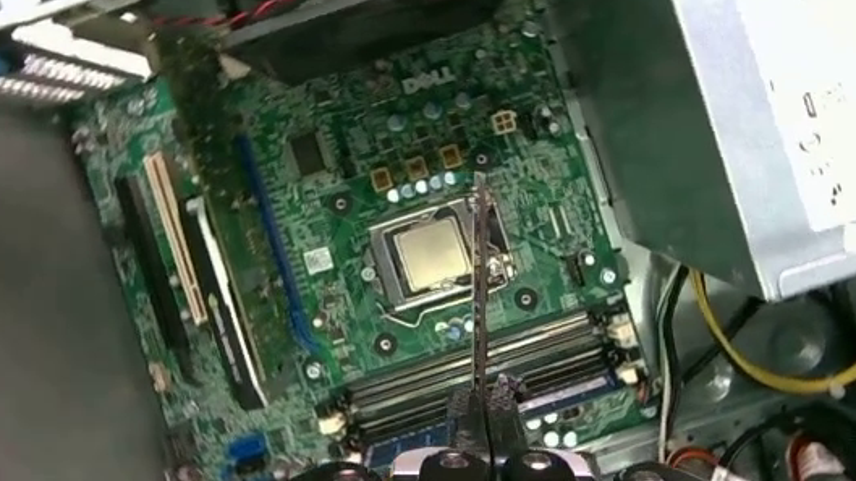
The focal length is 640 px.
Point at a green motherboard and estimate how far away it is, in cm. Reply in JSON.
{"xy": [288, 225], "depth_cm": 32.7}
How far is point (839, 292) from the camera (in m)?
0.335
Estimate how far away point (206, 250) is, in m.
0.255
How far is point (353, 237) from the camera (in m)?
0.327
